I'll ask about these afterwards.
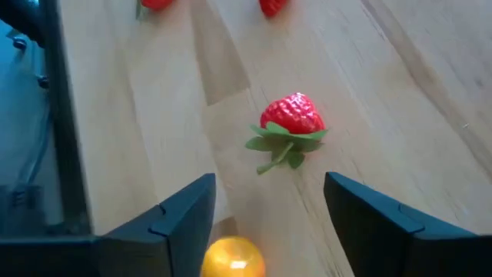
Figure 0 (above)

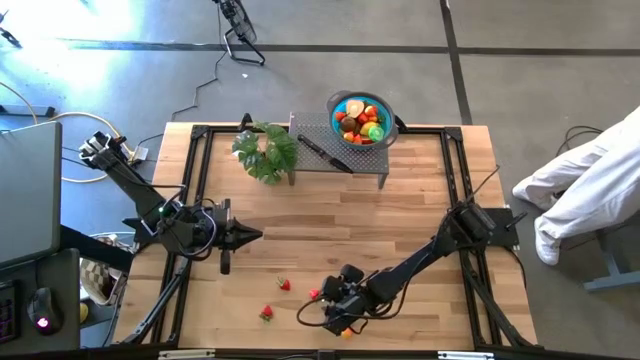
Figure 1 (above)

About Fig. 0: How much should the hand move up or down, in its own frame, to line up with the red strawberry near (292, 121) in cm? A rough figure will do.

2 up

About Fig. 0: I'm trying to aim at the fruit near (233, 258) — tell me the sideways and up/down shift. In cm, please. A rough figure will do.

2 left / 4 down

